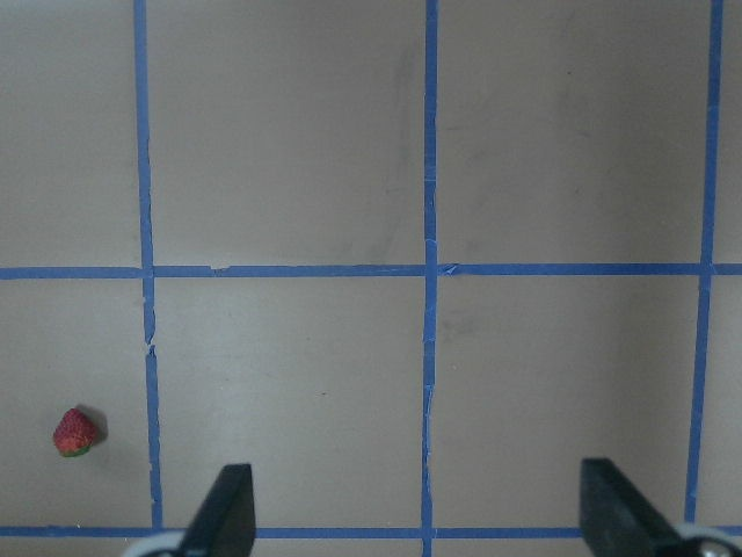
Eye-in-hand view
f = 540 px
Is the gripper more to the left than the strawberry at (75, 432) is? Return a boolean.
false
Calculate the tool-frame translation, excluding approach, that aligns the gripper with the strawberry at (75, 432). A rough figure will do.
left by 27 cm; down by 10 cm
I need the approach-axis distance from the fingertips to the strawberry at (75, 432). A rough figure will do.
about 28 cm
